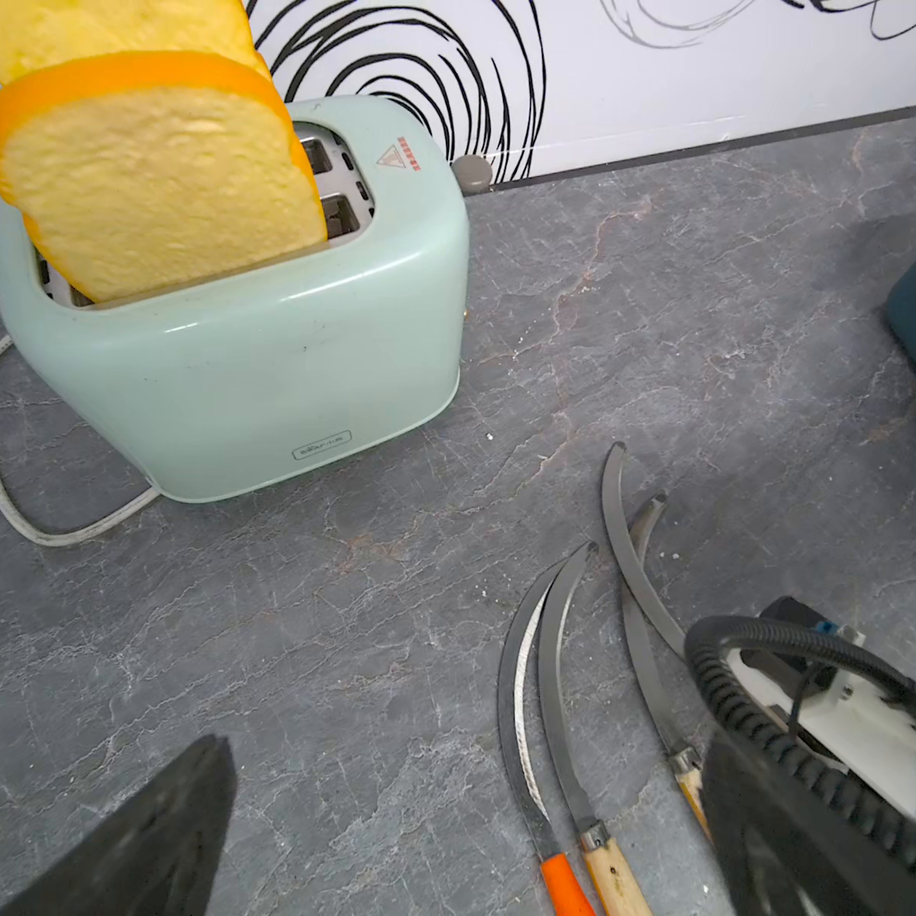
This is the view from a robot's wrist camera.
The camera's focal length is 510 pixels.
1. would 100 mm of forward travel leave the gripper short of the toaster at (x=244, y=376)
yes
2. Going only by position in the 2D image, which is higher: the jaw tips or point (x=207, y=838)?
the jaw tips
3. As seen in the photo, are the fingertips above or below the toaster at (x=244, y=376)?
below
